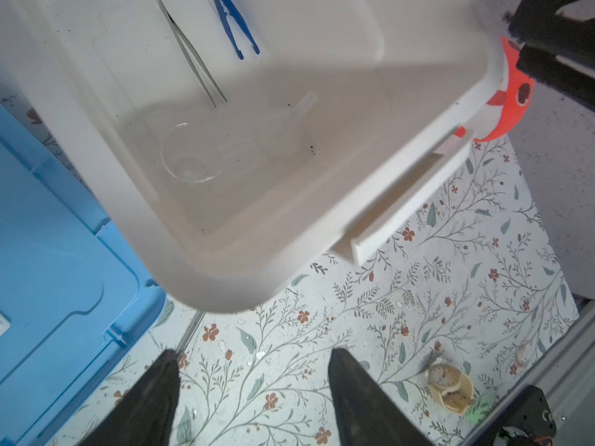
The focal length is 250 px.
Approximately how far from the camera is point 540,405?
0.417m

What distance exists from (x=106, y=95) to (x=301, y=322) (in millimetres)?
302

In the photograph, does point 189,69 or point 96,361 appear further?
point 189,69

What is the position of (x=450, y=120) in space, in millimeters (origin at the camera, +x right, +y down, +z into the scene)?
(81, -52, 150)

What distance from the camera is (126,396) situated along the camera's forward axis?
6.6 cm

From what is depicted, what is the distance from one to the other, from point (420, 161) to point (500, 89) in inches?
10.76

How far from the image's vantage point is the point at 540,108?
1.592 ft

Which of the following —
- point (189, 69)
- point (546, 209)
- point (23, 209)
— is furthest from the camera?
point (546, 209)

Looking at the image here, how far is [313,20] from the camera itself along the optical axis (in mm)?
234

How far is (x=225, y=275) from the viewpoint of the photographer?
0.095 meters

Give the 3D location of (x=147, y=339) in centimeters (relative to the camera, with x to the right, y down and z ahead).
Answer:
(-14.5, 10.5, 22.0)

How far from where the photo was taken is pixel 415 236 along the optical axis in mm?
371

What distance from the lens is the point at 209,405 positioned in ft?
0.785

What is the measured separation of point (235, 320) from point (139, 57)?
10.93 inches

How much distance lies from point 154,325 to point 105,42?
0.886 ft

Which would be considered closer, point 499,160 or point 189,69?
point 189,69

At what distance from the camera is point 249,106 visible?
28.2 cm
